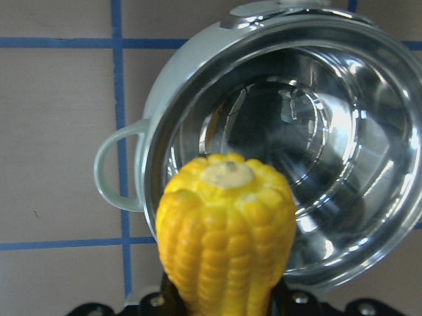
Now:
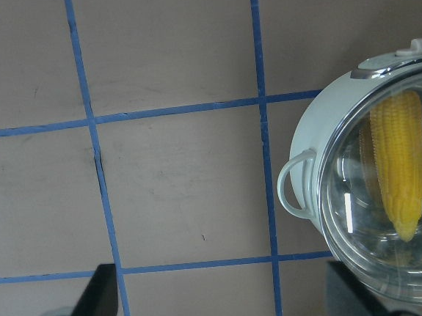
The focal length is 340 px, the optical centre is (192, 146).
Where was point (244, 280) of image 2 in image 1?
[88, 264]
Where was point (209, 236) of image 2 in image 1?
[44, 212]
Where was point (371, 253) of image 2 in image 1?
hidden
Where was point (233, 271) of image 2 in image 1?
[74, 254]
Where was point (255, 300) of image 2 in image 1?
[102, 286]
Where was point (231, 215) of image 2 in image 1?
[73, 188]
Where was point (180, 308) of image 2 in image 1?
[9, 293]
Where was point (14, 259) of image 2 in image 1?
out of view
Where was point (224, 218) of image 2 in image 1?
[63, 191]
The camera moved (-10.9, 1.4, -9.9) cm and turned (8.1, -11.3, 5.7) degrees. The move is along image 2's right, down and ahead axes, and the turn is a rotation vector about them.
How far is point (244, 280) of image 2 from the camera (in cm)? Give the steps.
Same point in image 1: (88, 264)
Lens distortion: small
With the camera's turn undone = (88, 264) rotated by (-8.1, 11.3, -5.7) degrees = (169, 322)
Shift in x = 169 - 244 = -75 px
Pixels from centre = 169 - 192 = -23 px
Depth = (focal length * move right - pixels from centre * move ahead) / shift = (340 * (-10.9) - (-23) * (-9.9)) / (-75) = (-3706 - 227.7) / (-75) = -3933.7 / (-75) = 52.4 cm
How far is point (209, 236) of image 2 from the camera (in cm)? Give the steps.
Same point in image 1: (44, 212)
Lens distortion: small
With the camera's turn undone = (44, 212) rotated by (-8.1, 11.3, -5.7) degrees = (123, 269)
Shift in x = 123 - 209 = -86 px
Pixels from centre = 123 - 192 = -69 px
Depth = (focal length * move right - pixels from centre * move ahead) / shift = (340 * (-10.9) - (-69) * (-9.9)) / (-86) = (-3706 - 683.1) / (-86) = -4389.1 / (-86) = 51.0 cm
